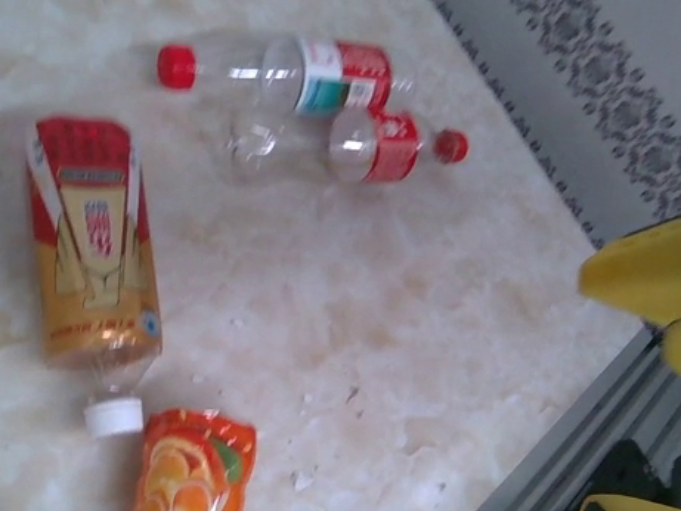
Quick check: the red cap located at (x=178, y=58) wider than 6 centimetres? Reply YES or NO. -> NO
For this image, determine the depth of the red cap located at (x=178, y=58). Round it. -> 41 centimetres
